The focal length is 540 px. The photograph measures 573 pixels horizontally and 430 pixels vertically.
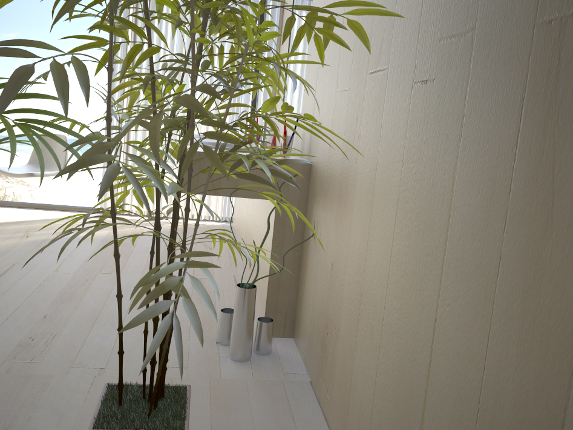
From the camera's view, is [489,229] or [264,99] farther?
[264,99]

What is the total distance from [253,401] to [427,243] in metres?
0.99

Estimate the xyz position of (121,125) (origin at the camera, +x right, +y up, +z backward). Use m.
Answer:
(-1.39, 0.75, -4.46)

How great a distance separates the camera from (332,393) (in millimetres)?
1698

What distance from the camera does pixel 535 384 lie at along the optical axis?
2.40 ft

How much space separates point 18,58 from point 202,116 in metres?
14.3

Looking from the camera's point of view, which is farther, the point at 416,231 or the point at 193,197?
the point at 193,197

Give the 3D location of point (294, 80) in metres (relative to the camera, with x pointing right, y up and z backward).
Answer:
(0.02, 0.25, -1.00)

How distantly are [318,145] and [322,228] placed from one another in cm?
37

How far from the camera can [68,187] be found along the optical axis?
14307 mm

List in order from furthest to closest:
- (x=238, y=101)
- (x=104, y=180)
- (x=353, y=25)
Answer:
(x=238, y=101)
(x=353, y=25)
(x=104, y=180)

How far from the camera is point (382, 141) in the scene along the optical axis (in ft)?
4.58

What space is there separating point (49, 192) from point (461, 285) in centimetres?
1481

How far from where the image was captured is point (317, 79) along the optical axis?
2.25 metres

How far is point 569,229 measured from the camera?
2.23 feet

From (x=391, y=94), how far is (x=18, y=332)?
5.67ft

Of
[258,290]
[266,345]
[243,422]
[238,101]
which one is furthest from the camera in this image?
[238,101]

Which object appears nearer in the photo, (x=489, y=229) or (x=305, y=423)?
(x=489, y=229)

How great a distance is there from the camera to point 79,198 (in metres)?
14.5

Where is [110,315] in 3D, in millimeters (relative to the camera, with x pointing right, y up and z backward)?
(-786, -446, -2412)

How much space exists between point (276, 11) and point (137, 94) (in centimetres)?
258

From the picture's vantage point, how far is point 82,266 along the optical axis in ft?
10.2

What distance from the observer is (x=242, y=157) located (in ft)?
3.16
